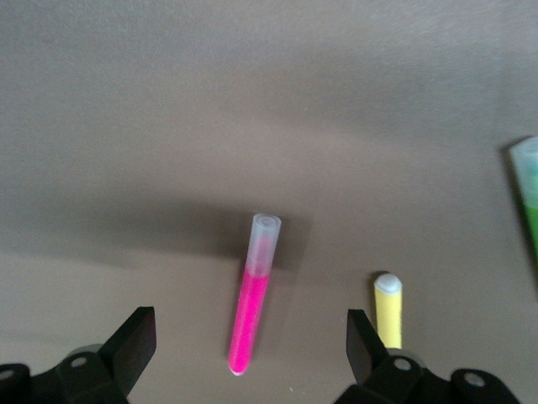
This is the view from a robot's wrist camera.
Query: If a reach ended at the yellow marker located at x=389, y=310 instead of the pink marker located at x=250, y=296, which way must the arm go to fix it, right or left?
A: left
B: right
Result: A: left
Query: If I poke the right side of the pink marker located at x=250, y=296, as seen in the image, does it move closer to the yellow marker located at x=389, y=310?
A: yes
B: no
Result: B: no
